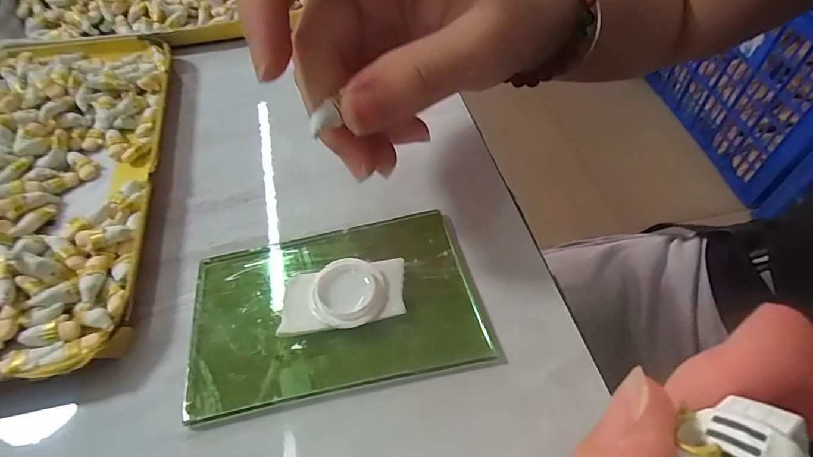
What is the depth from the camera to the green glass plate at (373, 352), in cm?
17.6
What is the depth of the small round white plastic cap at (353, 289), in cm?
17.4
